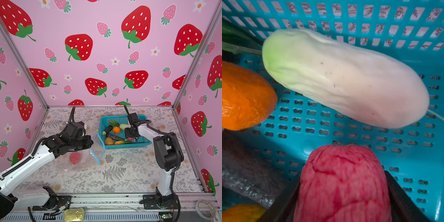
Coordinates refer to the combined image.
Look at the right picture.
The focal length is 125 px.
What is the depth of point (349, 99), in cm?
8.8
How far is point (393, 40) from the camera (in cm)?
10.6
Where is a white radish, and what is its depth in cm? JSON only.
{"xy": [344, 78], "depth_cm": 8.4}
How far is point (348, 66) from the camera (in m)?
0.08
